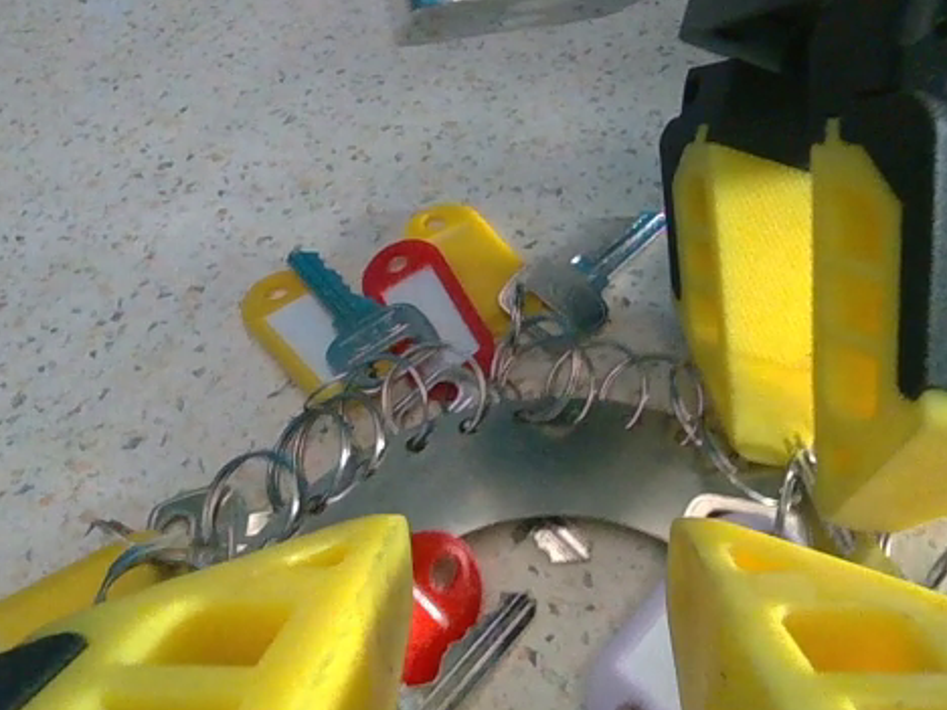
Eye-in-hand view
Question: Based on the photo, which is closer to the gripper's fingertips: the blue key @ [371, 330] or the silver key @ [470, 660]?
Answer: silver key

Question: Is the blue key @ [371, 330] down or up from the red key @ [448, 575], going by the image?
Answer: up

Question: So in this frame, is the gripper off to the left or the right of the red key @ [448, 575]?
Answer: right

